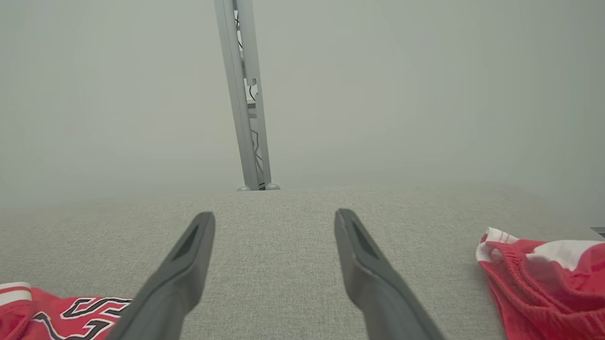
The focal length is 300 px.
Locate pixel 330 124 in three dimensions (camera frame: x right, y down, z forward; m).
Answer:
(0.062, -0.103, 0.706)

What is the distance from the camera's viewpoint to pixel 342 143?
28.46 inches

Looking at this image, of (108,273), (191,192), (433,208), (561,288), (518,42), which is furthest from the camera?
(191,192)

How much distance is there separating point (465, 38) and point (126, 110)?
29.57 inches

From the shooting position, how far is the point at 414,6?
0.622 m

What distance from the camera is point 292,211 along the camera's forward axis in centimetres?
38.4

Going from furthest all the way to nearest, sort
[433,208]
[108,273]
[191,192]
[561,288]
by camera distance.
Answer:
[191,192], [433,208], [108,273], [561,288]

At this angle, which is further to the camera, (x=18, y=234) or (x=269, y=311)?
(x=18, y=234)

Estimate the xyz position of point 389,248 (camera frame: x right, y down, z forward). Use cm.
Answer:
(8.8, 8.0, 30.9)

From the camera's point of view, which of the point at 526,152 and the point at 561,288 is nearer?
the point at 561,288

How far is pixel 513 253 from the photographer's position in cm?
25.4

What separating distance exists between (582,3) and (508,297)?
0.682 m

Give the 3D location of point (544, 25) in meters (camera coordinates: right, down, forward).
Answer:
(0.469, -0.281, 0.632)

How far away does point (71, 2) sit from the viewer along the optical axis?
594 mm

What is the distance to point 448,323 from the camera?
0.748 ft

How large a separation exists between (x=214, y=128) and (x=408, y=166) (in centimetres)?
47.1

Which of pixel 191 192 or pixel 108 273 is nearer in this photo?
pixel 108 273

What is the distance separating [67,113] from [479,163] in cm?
99.3

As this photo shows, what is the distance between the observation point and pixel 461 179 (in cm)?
74.9

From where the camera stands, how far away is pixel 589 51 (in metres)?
0.648

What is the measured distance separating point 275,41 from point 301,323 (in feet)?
1.883

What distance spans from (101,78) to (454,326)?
0.789 meters

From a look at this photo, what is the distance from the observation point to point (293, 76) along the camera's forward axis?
2.194 feet
